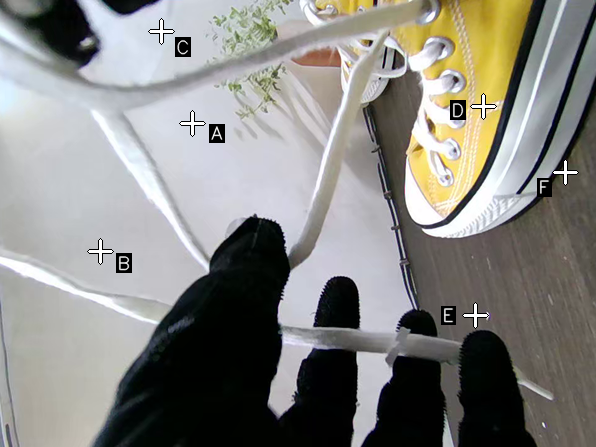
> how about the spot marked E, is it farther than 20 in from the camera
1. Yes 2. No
2. No
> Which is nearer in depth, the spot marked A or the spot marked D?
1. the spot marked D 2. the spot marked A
1. the spot marked D
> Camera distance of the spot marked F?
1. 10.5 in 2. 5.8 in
2. 5.8 in
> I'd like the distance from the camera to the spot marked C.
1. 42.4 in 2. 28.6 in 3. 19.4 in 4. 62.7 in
3. 19.4 in
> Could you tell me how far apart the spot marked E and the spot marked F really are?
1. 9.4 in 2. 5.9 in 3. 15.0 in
2. 5.9 in
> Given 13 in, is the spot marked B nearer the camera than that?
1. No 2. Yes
1. No
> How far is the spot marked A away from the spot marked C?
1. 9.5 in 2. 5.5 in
2. 5.5 in
